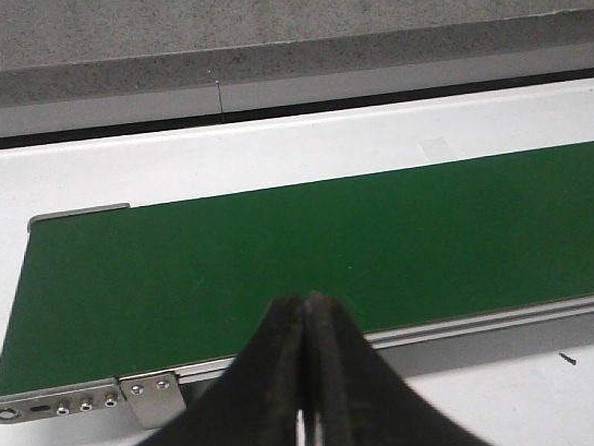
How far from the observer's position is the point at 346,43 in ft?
1.842

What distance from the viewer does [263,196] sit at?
1.428 ft

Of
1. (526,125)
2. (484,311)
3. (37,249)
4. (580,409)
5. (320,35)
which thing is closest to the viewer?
(484,311)

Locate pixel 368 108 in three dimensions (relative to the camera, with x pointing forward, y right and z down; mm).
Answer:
(628, 85, -135)

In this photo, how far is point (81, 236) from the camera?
0.412 m

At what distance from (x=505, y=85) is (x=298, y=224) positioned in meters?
0.381

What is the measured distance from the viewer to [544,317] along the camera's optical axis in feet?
1.196

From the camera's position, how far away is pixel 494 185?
434mm

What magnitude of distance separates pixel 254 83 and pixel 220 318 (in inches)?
12.56

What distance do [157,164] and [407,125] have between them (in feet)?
0.918

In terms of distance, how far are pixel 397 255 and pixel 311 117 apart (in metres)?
0.280

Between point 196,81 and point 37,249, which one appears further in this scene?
point 196,81

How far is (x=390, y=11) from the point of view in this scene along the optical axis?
0.582m

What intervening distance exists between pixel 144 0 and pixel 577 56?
20.18 inches

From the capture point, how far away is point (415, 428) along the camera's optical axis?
0.231 ft

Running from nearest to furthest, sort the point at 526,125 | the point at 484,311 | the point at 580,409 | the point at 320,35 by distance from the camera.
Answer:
the point at 484,311 < the point at 580,409 < the point at 320,35 < the point at 526,125

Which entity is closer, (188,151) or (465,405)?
(465,405)

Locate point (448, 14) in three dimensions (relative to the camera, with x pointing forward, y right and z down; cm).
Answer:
(57.4, 16.4, -22.5)

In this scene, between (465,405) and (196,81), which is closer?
(465,405)

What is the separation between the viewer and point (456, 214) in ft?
1.359

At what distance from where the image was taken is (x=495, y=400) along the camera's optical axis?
38.5 centimetres

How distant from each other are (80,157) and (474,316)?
1.445ft

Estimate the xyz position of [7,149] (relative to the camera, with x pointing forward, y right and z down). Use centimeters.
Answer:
(59.6, -31.9, -8.1)
